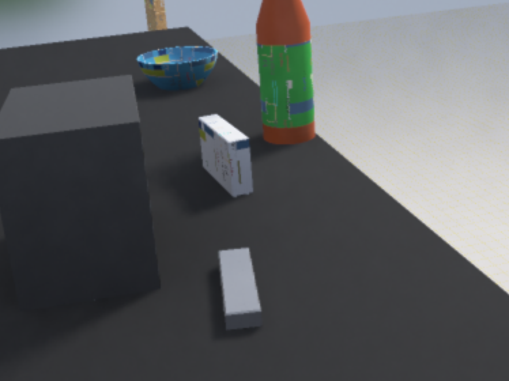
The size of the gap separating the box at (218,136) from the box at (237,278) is 9.9 cm.
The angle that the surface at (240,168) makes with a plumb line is 0°.
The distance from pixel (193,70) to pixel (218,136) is 29.1 cm.
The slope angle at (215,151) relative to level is 90°.
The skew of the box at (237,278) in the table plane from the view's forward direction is 4°.
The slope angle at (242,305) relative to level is 2°.
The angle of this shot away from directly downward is 67°.
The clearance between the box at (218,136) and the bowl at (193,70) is 23.6 cm.
